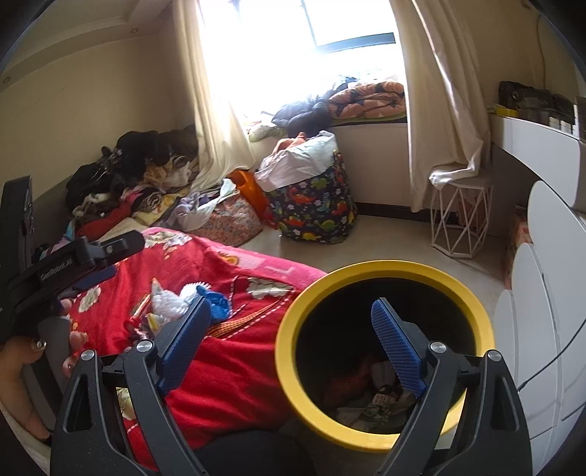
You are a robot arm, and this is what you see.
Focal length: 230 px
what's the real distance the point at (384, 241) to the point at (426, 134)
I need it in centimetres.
65 centimetres
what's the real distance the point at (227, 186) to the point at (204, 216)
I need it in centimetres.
30 centimetres
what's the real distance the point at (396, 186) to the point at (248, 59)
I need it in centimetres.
187 centimetres
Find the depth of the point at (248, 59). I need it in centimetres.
168 centimetres
